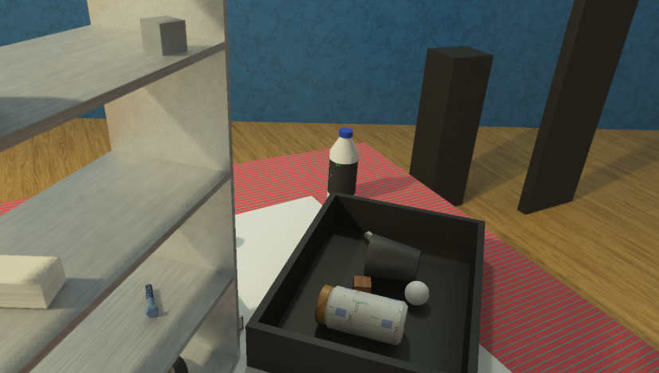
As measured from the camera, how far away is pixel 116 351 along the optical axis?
20.25 inches

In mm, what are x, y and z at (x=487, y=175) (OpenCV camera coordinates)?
(868, -59, 2744)

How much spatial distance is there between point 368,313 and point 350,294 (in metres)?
0.04

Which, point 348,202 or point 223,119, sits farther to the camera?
point 348,202

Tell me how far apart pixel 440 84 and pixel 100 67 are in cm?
185.6

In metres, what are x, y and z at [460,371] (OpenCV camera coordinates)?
(0.186, 0.261, 0.707)

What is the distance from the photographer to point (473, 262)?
0.86 metres

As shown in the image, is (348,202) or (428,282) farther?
(348,202)

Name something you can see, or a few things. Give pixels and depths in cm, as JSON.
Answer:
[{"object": "jar", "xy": [361, 313], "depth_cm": 72.3}, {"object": "block", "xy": [163, 35], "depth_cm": 43.0}, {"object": "bolt", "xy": [150, 302], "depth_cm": 56.6}, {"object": "bottle", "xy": [343, 164], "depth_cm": 107.2}]

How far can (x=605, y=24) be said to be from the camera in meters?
2.04

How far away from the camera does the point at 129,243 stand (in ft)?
1.43

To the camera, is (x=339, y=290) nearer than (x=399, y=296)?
Yes

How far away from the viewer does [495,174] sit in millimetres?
2768

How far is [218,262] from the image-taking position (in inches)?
24.89

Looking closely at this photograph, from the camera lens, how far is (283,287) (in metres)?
0.76

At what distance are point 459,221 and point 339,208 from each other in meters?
0.23

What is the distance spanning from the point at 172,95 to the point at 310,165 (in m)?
0.75

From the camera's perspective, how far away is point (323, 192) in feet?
3.80
